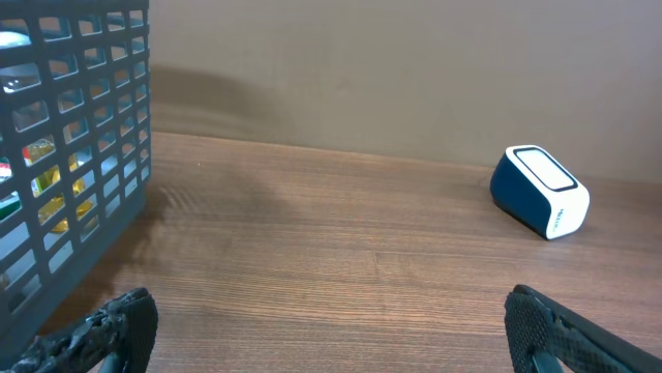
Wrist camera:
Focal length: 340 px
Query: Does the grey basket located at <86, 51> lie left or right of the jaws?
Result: From what I can see, left.
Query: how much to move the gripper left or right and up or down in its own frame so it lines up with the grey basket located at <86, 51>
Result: The sideways and vertical offset from the gripper's axis to the grey basket located at <86, 51> is 18 centimetres to the left and 5 centimetres up.
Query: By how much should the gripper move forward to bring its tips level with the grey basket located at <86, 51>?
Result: The grey basket located at <86, 51> is 19 centimetres ahead.
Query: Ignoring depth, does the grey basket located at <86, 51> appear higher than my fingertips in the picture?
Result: Yes.
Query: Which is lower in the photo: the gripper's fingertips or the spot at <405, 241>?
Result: The gripper's fingertips are lower in the photo.
